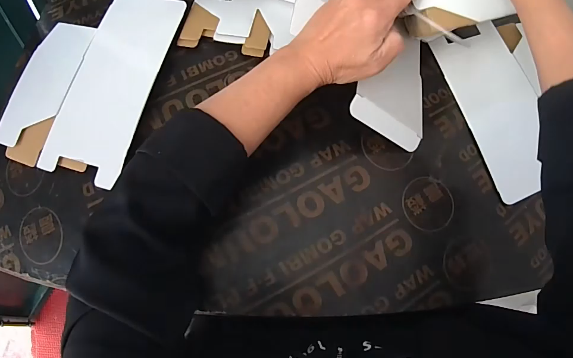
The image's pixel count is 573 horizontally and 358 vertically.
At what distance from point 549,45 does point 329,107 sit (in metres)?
0.25

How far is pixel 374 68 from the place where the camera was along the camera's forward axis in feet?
0.98

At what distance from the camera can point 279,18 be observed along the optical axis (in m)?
0.43

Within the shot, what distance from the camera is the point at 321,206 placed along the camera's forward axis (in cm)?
37.3

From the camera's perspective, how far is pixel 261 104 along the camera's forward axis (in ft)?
0.96

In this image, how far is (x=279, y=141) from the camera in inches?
15.40

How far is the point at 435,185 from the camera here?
1.283ft

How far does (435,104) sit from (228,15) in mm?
285

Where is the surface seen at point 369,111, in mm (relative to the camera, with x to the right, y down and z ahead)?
(83, -68, 358)

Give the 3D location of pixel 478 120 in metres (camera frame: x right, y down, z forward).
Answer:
(0.243, -0.069, 0.415)

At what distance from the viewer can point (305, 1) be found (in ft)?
1.12

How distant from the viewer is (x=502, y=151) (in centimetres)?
39.9

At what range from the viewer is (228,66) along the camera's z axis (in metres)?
0.42

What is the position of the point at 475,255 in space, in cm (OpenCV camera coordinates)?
(20.6, 9.3, 36.6)

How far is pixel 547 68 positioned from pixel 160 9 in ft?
1.44

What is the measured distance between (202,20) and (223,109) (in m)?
0.20
